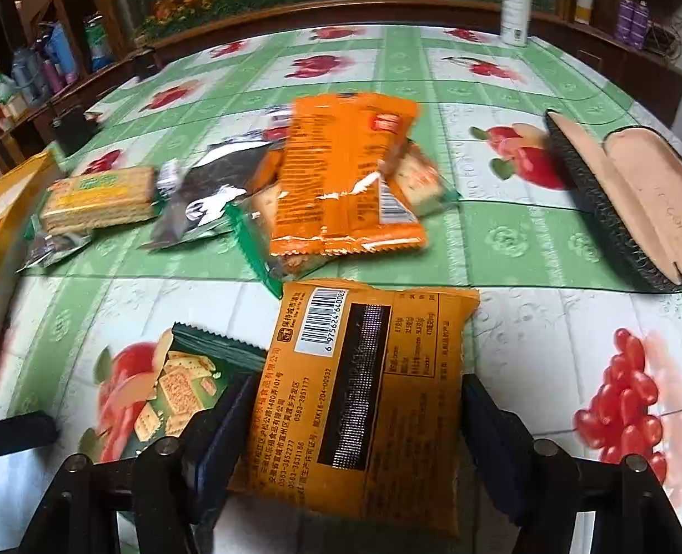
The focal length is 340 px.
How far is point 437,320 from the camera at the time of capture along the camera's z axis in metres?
0.117

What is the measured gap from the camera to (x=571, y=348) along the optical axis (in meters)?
0.120

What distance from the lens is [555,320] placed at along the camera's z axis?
0.129 metres

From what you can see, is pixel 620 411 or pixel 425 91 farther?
pixel 425 91

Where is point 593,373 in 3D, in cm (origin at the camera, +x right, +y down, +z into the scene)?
(10.7, 4.0, 11.2)

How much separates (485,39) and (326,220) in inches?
20.08

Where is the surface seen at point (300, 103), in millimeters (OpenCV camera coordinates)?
(-22, -92, 164)

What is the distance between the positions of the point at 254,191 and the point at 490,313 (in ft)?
0.435

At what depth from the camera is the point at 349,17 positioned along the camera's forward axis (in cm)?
93.3

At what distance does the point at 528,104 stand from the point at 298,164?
0.247 metres

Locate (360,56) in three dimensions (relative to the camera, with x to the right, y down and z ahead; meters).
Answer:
(0.021, -0.276, 0.362)

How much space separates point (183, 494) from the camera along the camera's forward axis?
62 mm

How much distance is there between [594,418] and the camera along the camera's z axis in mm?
100

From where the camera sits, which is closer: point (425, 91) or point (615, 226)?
point (615, 226)

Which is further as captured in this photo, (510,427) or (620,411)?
(620,411)

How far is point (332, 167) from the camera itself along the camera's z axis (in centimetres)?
14.9

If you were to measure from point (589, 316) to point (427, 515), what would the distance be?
11.4 cm

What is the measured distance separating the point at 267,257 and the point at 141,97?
473 millimetres

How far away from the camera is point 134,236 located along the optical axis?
0.651 ft

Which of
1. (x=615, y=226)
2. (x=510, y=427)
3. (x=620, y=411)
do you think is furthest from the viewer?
(x=615, y=226)

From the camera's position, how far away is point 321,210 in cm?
14.5

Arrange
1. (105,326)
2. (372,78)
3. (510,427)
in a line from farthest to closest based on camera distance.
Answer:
(372,78) > (105,326) > (510,427)
